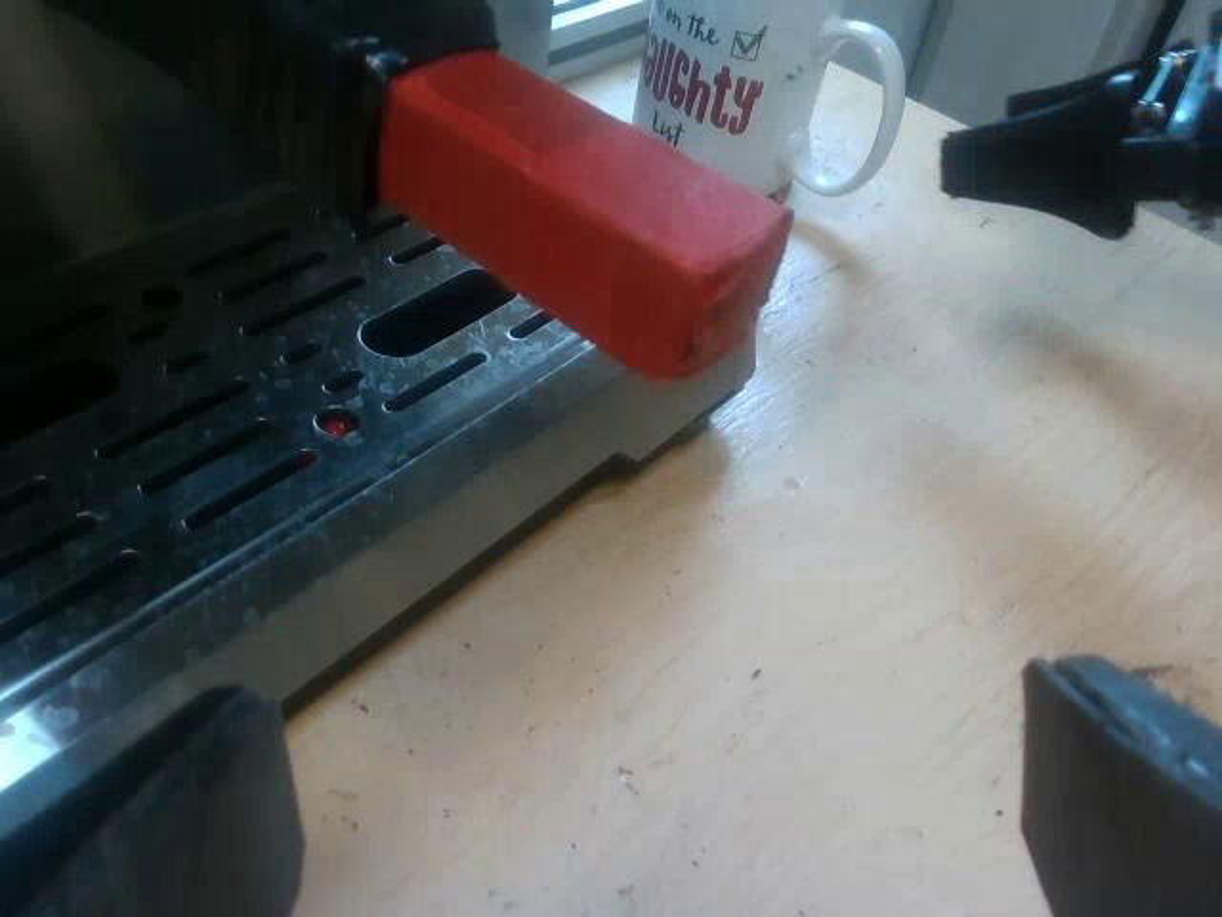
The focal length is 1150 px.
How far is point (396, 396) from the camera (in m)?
0.304
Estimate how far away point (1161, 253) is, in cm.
56.1
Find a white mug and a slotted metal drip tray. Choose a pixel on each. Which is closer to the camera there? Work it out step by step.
White mug: at (732, 67), depth ~ 48.0 cm
Slotted metal drip tray: at (281, 415), depth ~ 28.9 cm
Depths: 28.9 < 48.0
Closer: slotted metal drip tray
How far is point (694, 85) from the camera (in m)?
0.490
